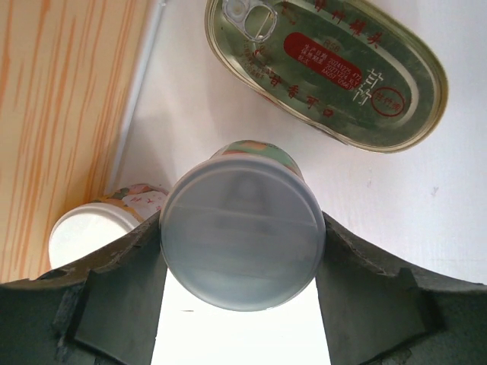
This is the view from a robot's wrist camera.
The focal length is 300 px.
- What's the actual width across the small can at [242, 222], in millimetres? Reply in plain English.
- The small can at [242, 222] has a width of 63 mm.
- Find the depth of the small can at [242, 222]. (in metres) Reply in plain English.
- The small can at [242, 222] appears at a camera distance of 0.113 m.
